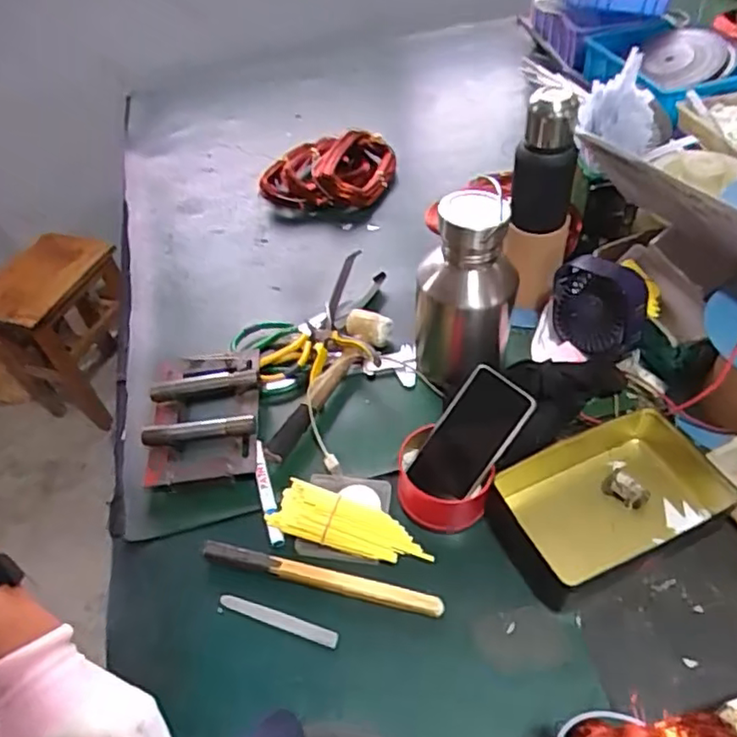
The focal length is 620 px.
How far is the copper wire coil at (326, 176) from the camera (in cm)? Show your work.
Edge pixels: (260, 177), (396, 171)
True size ≈ 24.5 cm
Size in the image = √((396 − 260)² + (177 − 171)²) = 136 px
Depth = focal length × true size ÷ size in the image = 620 × 24.5 ÷ 136 = 111.7 cm
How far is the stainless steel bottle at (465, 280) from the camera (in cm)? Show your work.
Edge pixels: (456, 191), (450, 395)
True size ≈ 24.9 cm
Size in the image = √((456 − 450)² + (395 − 191)²) = 204 px
Depth = focal length × true size ÷ size in the image = 620 × 24.9 ÷ 204 = 75.7 cm
